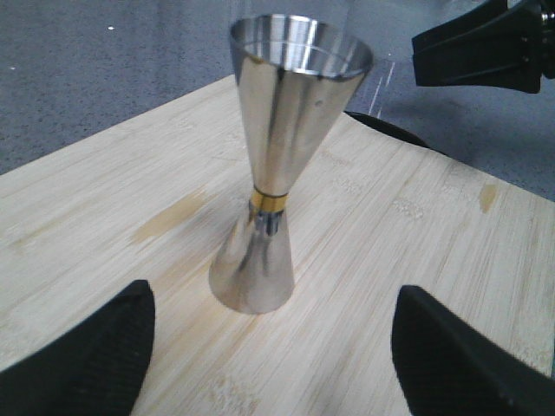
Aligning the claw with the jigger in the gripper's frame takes 0.001m right and 0.028m up.
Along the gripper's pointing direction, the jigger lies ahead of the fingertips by 0.045m.
